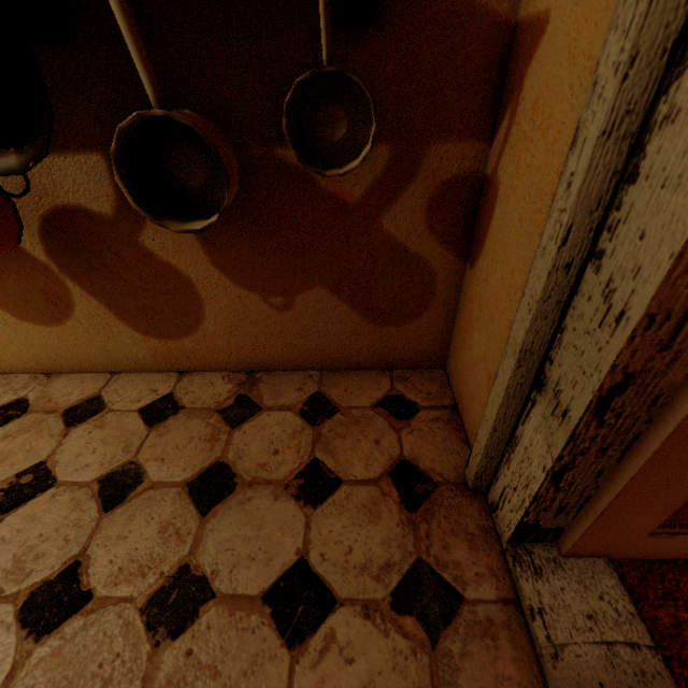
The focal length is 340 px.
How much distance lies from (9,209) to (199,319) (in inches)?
21.8

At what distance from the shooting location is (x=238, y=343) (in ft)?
4.28

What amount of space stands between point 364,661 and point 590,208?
907mm

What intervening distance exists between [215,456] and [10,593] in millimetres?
519

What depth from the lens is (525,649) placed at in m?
0.70

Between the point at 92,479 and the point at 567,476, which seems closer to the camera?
the point at 567,476

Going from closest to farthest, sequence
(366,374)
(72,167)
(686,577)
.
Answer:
1. (686,577)
2. (72,167)
3. (366,374)

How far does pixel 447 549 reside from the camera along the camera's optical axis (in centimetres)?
85

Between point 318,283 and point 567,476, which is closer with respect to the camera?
point 567,476

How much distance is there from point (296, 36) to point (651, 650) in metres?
1.47

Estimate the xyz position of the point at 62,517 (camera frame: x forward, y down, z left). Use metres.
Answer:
(0.94, 0.47, 0.77)

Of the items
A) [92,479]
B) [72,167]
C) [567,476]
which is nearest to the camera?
[567,476]

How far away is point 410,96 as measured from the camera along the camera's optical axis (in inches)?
32.7

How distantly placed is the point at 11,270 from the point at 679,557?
6.66ft

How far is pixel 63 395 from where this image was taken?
1.31 m

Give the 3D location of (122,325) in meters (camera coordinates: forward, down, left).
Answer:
(1.26, -0.07, 0.81)

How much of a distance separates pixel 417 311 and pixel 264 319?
54 cm

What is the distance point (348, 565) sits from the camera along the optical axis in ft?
2.70

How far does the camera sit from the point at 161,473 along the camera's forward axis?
40.7 inches

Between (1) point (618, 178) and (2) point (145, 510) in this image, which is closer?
(1) point (618, 178)

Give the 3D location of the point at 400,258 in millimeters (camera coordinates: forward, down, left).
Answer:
(1087, -270, -178)

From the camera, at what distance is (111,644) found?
2.37 feet

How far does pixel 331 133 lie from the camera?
28.2 inches
